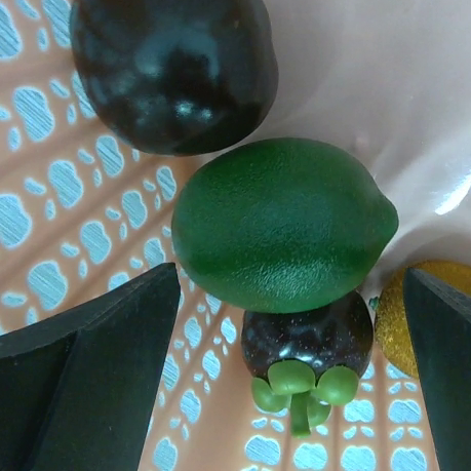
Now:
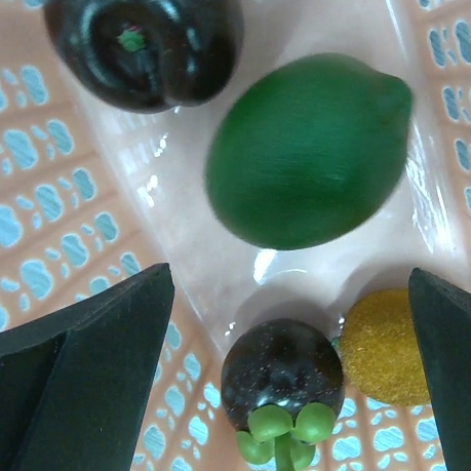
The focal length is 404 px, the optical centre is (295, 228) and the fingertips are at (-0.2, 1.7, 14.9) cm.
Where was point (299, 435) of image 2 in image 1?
[318, 394]
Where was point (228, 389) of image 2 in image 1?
[250, 332]
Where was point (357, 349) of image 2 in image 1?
[395, 318]
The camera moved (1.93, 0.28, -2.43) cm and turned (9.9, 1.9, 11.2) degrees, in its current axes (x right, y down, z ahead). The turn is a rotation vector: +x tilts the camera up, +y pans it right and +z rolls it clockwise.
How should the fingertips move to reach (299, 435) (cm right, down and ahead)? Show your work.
Same point in image 1: (318, 394)
Lens distortion: small
With the camera's turn undone = (318, 394) rotated by (-9.9, -1.9, -11.2) degrees = (348, 474)
Disparity in x = 348 − 299 = 49 px
Pixels from centre = 348 − 295 = 53 px
Depth = (focal length × move right − pixels from centre × move ahead) / disparity = (404 × 1.93 − 53 × (-2.43)) / 49 = (779.72 − (-128.79)) / 49 = 908.51 / 49 = 18.5 cm
Right of the camera = (x − centre x) × depth / focal length = (299 − 295) × 18.5 / 404 = 0.2 cm
Down from the camera = (y − centre y) × depth / focal length = (435 − 228) × 18.5 / 404 = 9.5 cm
From the fingertips = (right, down, depth) − fingertips = (0.2, 9.5, 18.5) − (-0.2, 1.7, 14.9) = (0.4, 7.8, 3.6) cm
Between the fingers? no
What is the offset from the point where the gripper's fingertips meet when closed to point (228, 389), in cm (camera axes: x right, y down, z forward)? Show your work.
Same point in image 1: (250, 332)
Lens distortion: small
With the camera's turn undone = (250, 332) rotated by (-9.9, -1.9, -11.2) degrees = (263, 420)
Disparity in x = 263 − 228 = 35 px
Pixels from centre = 263 − 295 = -32 px
Depth = (focal length × move right − pixels from centre × move ahead) / disparity = (404 × 1.93 − (-32) × (-2.43)) / 35 = (779.72 − 77.76) / 35 = 701.96 / 35 = 20.1 cm
Right of the camera = (x − centre x) × depth / focal length = (228 − 295) × 20.1 / 404 = -3.3 cm
Down from the camera = (y − centre y) × depth / focal length = (389 − 228) × 20.1 / 404 = 8.0 cm
From the fingertips = (right, down, depth) − fingertips = (-3.3, 8.0, 20.1) − (-0.2, 1.7, 14.9) = (-3.1, 6.3, 5.2) cm
Between the fingers? no
